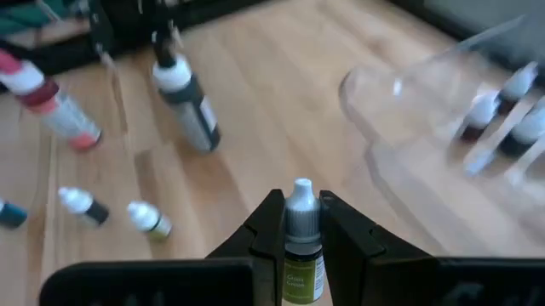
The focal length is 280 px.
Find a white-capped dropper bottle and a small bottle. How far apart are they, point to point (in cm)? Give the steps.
White-capped dropper bottle: at (517, 85), depth ≈ 24.0 cm
Small bottle: at (78, 201), depth ≈ 22.3 cm
Offset in the image plane ≈ 38.6 cm
Depth offset = 24.0 − 22.3 = 1.7 cm
Total distance = √(offset in the image plane² + depth offset²) = √(38.6² + 1.7²) = 38.6 cm
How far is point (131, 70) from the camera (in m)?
0.389
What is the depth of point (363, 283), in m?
0.061
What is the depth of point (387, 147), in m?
0.265
